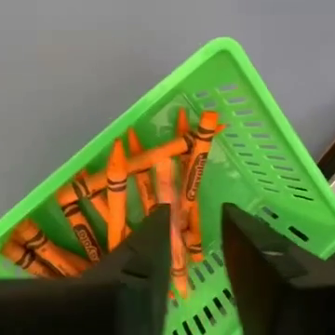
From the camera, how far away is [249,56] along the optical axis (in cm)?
17.0

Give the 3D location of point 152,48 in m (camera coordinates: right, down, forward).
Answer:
(-0.008, -0.063, 0.158)

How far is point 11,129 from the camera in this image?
0.502 ft

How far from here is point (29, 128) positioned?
0.15m

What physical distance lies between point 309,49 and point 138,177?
12.7 cm

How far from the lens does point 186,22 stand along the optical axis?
15.9cm

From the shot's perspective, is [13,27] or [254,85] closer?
[254,85]

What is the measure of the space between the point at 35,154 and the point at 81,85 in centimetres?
4.4

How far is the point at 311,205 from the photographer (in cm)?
14.8

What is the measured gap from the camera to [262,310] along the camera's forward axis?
0.246 feet

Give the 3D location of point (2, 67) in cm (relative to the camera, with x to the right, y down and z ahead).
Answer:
(-8.0, -4.9, 14.5)

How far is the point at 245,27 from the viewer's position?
166 mm

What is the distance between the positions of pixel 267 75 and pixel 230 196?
0.247ft

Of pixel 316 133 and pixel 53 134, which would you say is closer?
pixel 53 134

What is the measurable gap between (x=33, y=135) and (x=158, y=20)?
0.09 m

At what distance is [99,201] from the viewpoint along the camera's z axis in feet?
0.51

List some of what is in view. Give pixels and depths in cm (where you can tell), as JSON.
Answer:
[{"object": "green basket", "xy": [269, 159], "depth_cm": 14.8}, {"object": "orange crayon", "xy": [176, 250]}]

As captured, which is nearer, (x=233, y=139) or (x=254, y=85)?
(x=254, y=85)
